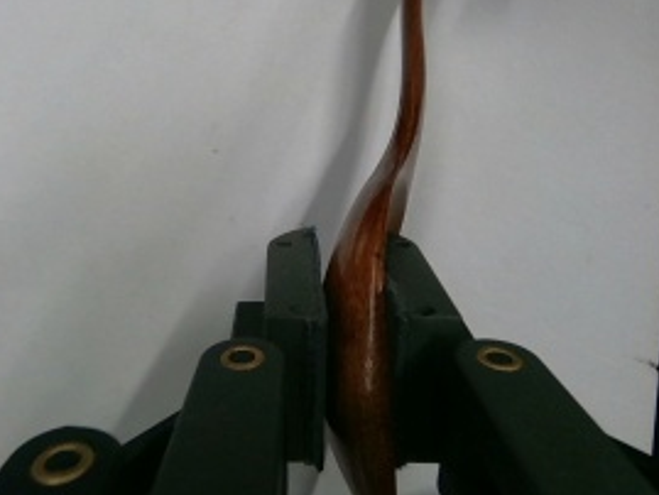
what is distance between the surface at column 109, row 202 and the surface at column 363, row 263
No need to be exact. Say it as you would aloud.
Eight centimetres.
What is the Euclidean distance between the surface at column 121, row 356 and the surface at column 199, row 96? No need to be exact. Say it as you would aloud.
Eight centimetres.
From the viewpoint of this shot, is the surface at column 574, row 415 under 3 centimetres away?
No.
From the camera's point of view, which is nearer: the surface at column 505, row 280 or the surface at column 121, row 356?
The surface at column 121, row 356.
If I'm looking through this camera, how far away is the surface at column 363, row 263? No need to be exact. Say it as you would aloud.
Nine centimetres.
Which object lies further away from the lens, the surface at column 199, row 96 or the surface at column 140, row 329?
The surface at column 199, row 96.
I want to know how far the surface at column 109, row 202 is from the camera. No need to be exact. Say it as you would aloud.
Thirteen centimetres.
